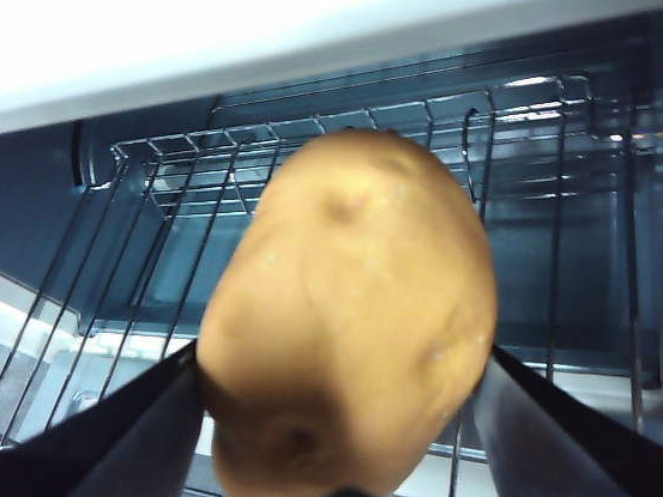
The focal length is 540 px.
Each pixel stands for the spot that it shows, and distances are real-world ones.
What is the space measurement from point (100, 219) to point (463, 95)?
212 mm

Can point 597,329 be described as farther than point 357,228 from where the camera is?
Yes

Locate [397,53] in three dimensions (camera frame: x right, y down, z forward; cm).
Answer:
(1.0, -3.0, 8.3)

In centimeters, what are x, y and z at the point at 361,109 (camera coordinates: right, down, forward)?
(1.7, -8.0, 30.9)

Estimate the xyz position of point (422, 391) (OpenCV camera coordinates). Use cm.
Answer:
(1.7, 2.7, 10.0)

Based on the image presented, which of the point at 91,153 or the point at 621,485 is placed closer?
the point at 621,485

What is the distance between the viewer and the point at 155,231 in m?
0.33

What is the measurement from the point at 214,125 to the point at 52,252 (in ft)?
0.47

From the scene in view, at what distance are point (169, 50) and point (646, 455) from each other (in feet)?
0.32

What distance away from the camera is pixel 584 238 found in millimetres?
246

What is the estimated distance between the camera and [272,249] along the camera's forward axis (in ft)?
0.33

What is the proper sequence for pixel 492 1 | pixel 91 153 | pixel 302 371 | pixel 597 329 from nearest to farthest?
pixel 492 1 < pixel 302 371 < pixel 597 329 < pixel 91 153

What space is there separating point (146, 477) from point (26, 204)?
0.21 m

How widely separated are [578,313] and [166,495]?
18.5 cm

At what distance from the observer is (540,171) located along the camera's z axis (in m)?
0.27

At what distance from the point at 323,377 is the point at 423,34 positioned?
60mm

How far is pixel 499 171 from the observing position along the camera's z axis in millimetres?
281

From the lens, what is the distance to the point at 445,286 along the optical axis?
10.0 centimetres

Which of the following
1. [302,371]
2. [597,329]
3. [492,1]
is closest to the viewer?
[492,1]

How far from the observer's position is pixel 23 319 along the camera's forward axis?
0.889 ft

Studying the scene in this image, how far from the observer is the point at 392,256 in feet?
0.32

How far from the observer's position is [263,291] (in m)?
0.10

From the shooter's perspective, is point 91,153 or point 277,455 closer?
point 277,455
